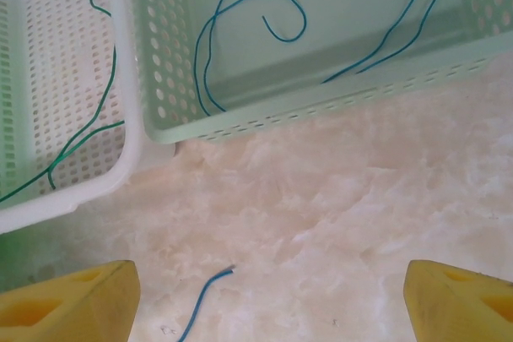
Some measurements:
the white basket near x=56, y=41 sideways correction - left: 0.252 m
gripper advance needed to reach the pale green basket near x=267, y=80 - 0.233 m
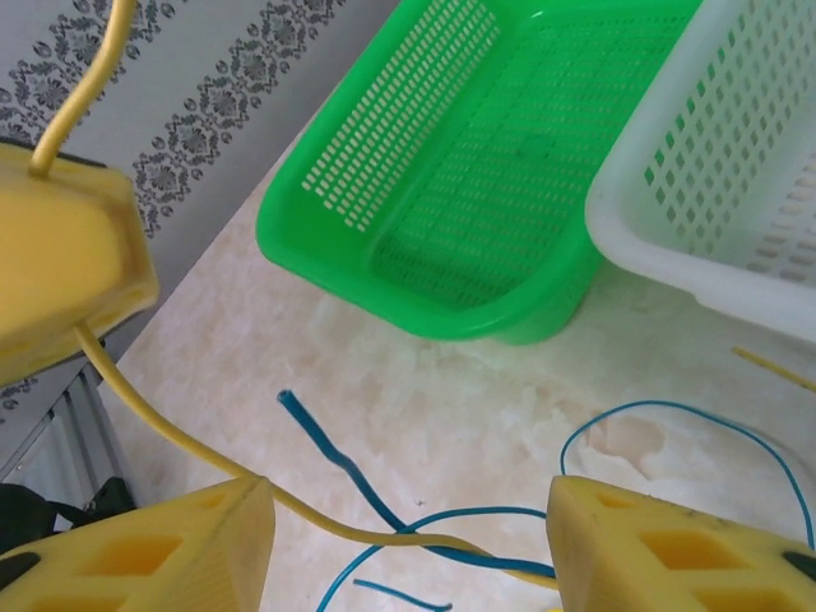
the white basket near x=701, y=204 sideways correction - right: 0.149 m
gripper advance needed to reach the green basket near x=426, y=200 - 0.361 m
